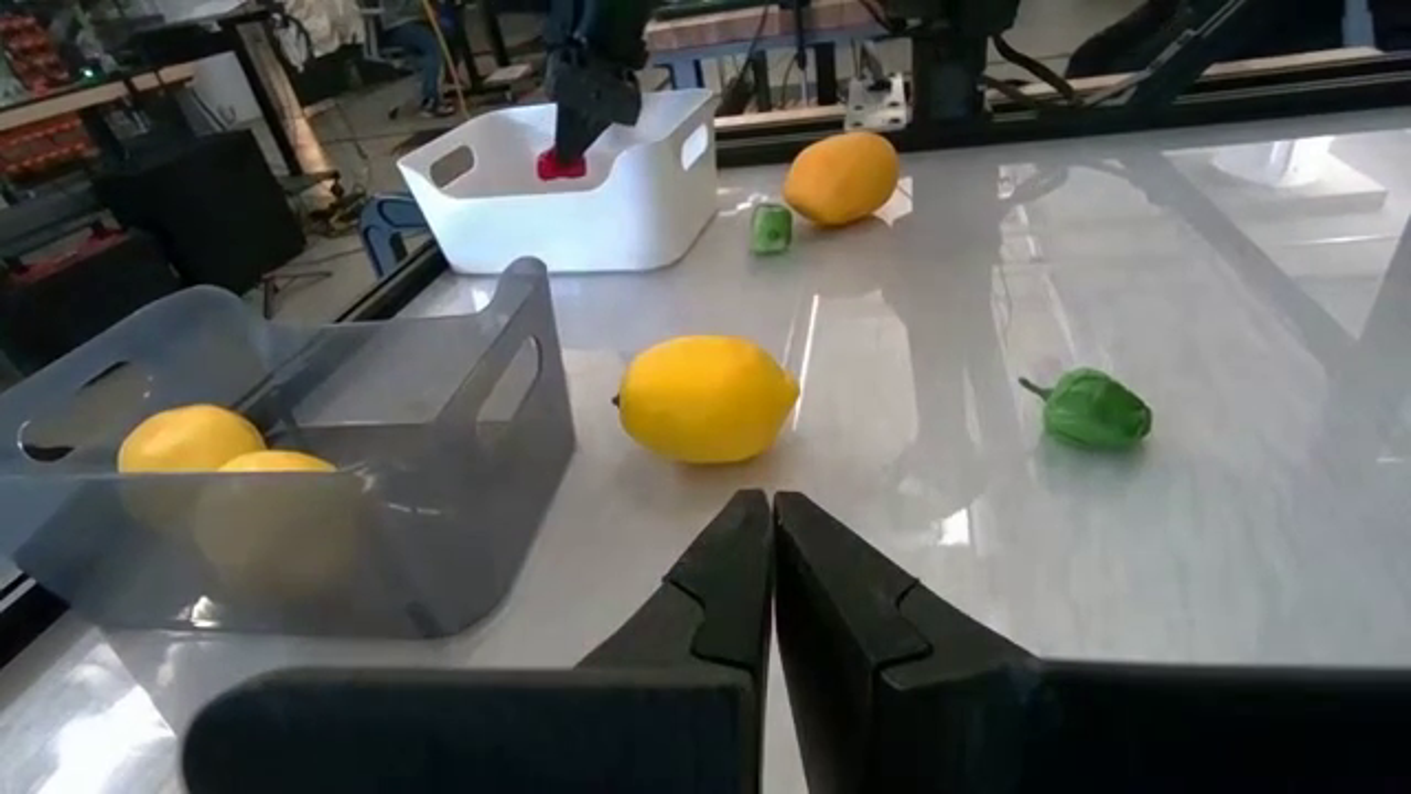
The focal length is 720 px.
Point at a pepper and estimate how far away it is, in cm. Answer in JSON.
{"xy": [1094, 411], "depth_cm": 25.5}
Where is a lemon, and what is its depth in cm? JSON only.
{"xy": [708, 395], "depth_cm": 26.5}
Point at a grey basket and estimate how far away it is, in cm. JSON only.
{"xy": [375, 550], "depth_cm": 21.6}
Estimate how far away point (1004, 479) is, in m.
0.262
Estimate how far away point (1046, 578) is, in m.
0.224
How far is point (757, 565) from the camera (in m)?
0.078
